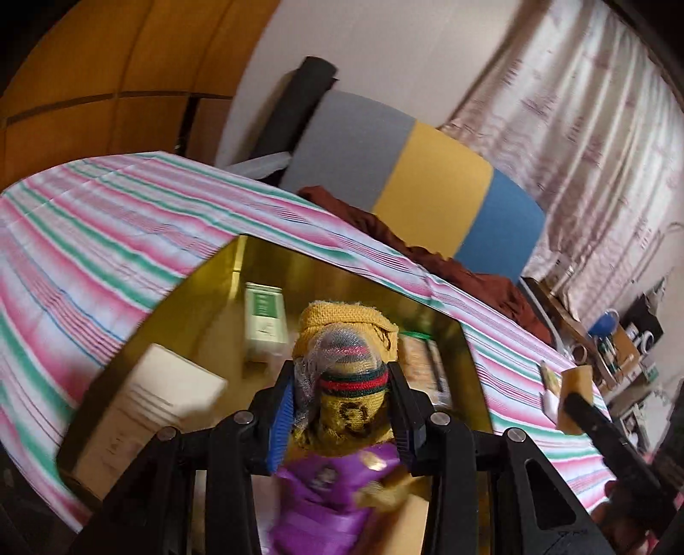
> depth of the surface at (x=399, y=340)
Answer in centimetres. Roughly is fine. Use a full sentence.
In this image, the depth of the surface at (x=399, y=340) is roughly 27cm.
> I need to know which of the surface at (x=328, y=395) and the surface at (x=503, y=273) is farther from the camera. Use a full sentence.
Between the surface at (x=328, y=395) and the surface at (x=503, y=273), the more distant from the lens is the surface at (x=503, y=273).
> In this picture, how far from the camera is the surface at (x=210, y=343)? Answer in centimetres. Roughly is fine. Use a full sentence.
Seen from the camera, the surface at (x=210, y=343) lies at a depth of 20cm.
